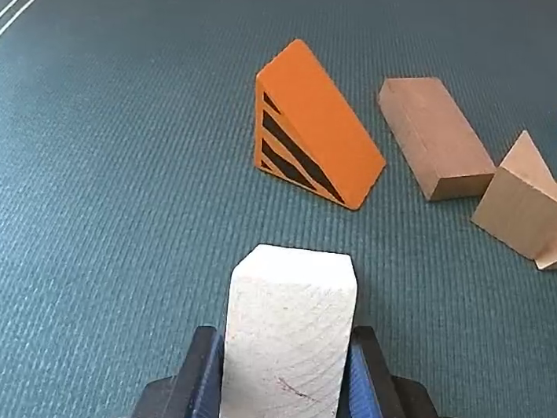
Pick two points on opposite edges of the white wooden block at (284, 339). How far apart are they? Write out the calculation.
Real size: about 2.9 cm
Edge pixels: (225, 332), (347, 348)
Size in pixels = sqrt((347 - 225)^2 + (348 - 332)^2) = 123 px
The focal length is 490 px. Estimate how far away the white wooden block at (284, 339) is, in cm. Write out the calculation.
Distance = focal length * real size / size in pixels = 490 * 2.9 / 123 = 11.6 cm
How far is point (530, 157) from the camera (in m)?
0.150
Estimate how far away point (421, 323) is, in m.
0.141
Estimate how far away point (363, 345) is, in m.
0.111
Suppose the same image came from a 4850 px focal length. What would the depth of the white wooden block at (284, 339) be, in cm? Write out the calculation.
Distance = focal length * real size / size in pixels = 4850 * 2.9 / 123 = 114.3 cm
